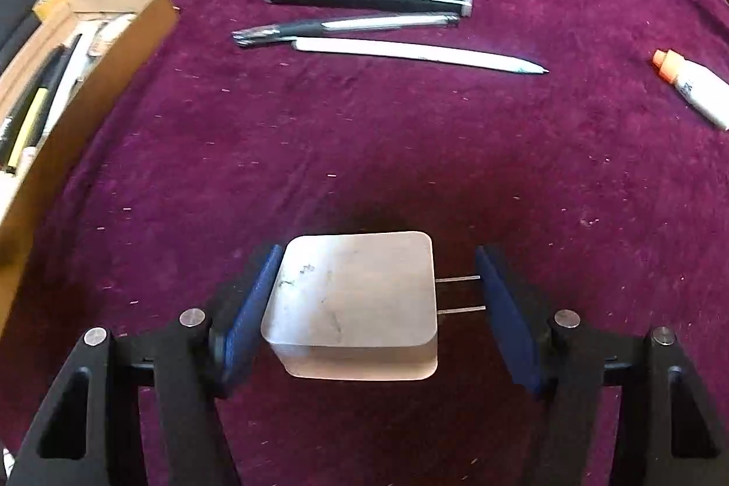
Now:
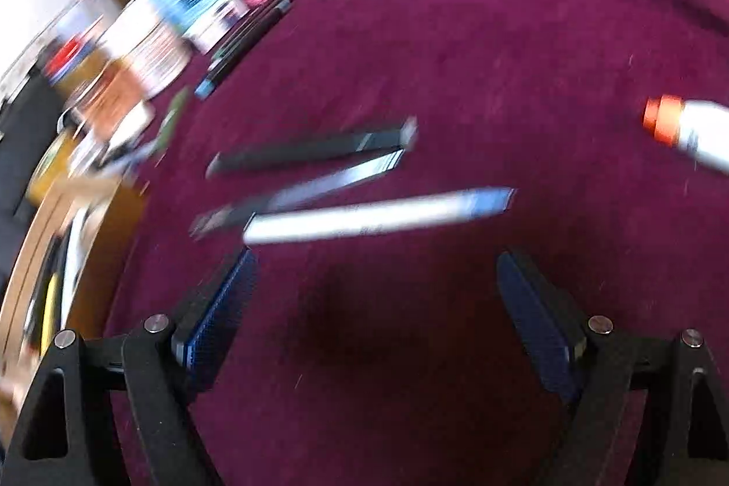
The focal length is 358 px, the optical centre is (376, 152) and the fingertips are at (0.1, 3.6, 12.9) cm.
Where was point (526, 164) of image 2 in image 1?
[557, 55]
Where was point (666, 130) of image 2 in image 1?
[668, 72]
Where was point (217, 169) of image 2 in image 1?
out of view
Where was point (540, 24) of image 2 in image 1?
out of view
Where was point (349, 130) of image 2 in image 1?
out of view
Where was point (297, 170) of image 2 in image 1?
[351, 9]
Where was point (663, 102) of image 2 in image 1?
[670, 53]
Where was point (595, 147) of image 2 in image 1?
[611, 63]
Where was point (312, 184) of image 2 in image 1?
[366, 21]
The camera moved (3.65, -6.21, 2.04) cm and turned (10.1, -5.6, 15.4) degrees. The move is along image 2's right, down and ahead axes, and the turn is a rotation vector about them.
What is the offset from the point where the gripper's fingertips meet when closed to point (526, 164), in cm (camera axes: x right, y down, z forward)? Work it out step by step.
Same point in image 1: (557, 55)
Lens distortion: too large to triangulate
Depth ≈ 17.3 cm
Right of the camera ≈ 7.8 cm
Down from the camera ≈ 0.6 cm
From the fingertips = (right, down, depth) − fingertips = (7.8, 0.6, 17.3) − (0.1, 3.6, 12.9) = (7.7, -3.0, 4.4) cm
Between the fingers? no
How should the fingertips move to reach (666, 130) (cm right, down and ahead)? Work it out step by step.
Same point in image 1: (668, 72)
Lens distortion: too large to triangulate
Depth ≈ 14.3 cm
Right of the camera ≈ 15.4 cm
Down from the camera ≈ -1.1 cm
From the fingertips = (right, down, depth) − fingertips = (15.4, -1.1, 14.3) − (0.1, 3.6, 12.9) = (15.3, -4.7, 1.4) cm
Between the fingers? no
